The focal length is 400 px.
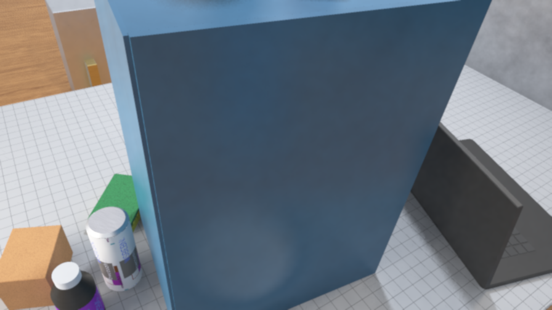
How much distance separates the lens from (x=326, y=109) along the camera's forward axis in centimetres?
35.5

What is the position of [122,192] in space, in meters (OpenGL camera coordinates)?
(-0.269, -0.067, -0.701)

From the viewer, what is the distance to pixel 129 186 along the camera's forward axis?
0.713m

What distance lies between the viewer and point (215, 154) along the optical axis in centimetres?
33.1

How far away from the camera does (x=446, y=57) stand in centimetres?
38.4

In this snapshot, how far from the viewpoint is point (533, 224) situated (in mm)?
740

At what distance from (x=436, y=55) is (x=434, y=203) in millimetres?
400

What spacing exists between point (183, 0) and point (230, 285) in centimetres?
32.4

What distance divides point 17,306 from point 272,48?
525 mm

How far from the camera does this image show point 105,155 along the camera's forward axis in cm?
80.7

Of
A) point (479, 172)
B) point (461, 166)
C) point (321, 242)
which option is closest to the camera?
point (321, 242)

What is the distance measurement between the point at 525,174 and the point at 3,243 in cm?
100.9

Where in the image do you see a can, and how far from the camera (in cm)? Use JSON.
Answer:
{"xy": [114, 248], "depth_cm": 51.9}

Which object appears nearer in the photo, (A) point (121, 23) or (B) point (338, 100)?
(A) point (121, 23)

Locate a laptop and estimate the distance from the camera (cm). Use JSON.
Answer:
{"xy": [483, 213], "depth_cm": 56.2}

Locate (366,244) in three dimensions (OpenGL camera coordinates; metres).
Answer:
(0.129, -0.127, -0.566)

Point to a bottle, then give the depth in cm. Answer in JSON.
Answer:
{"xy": [74, 289], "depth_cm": 48.3}

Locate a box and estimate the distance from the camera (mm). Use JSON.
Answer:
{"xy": [32, 266], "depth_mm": 530}

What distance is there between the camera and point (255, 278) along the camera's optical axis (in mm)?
488

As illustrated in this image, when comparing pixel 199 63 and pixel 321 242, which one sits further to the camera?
pixel 321 242

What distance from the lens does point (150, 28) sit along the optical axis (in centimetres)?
25.3
